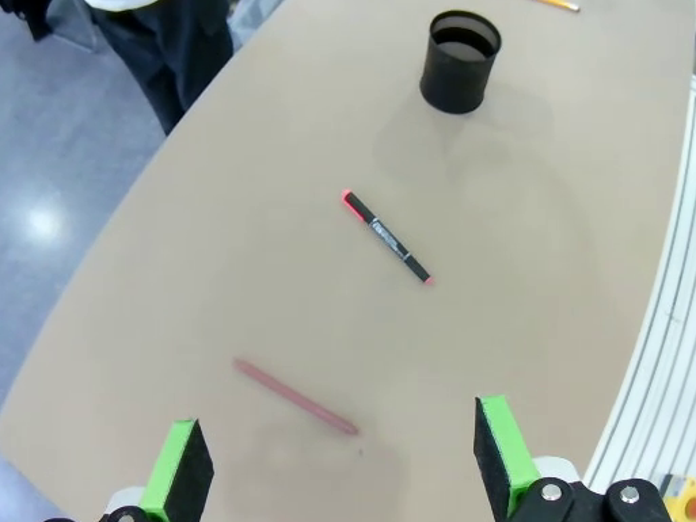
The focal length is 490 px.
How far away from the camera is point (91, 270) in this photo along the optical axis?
1.719 ft

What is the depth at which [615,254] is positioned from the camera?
1.690 feet

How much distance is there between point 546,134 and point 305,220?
1.036ft

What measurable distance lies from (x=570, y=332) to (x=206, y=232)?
0.413 metres

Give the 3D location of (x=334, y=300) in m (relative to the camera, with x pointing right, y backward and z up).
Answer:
(-0.014, -0.505, -0.040)

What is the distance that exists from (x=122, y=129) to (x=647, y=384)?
186.7 centimetres

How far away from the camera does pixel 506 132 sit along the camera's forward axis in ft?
1.864

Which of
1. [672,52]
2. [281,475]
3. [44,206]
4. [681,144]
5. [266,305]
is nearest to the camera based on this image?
[281,475]

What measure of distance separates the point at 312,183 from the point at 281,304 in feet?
0.468

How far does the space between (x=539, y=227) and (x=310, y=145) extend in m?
0.280

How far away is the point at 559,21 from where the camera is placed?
63.6 cm

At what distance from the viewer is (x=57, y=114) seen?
70.63 inches

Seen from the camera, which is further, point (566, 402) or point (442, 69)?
point (442, 69)

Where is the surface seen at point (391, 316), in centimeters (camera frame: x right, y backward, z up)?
(4.4, -49.8, -5.7)

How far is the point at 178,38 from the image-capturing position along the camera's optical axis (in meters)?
1.018

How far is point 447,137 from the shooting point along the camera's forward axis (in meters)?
0.567

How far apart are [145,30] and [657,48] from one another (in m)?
1.092

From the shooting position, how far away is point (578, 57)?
0.612 m

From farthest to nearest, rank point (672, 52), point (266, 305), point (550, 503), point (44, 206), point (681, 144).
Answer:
point (44, 206)
point (672, 52)
point (681, 144)
point (266, 305)
point (550, 503)

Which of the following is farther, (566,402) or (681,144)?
(681,144)

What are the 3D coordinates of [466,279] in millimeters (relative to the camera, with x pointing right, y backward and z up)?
(125, -509, -19)

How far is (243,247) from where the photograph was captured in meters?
0.527

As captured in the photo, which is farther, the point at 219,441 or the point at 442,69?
the point at 442,69
